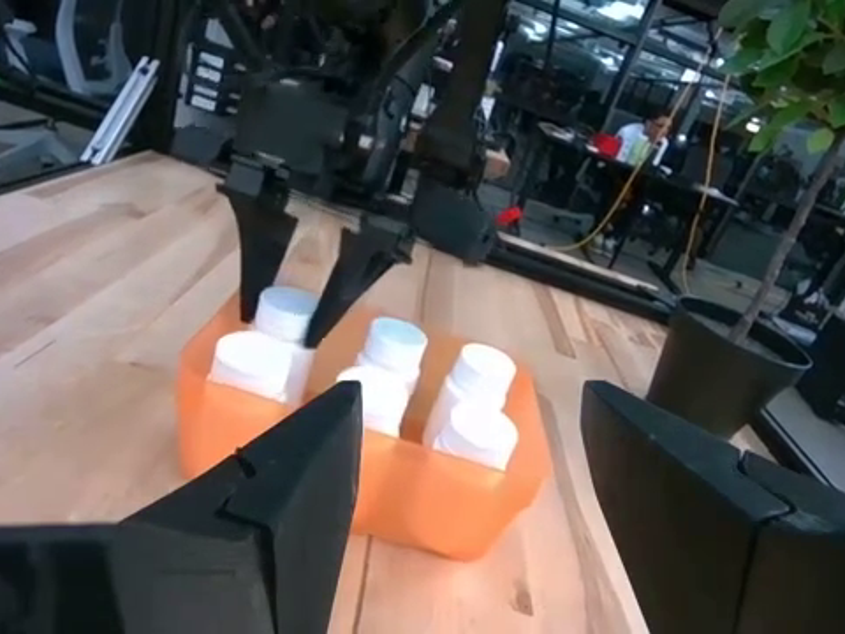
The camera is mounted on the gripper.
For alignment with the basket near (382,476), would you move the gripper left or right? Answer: left
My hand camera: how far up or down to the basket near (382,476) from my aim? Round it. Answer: 11 centimetres down
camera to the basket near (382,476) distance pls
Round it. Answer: around 27 centimetres
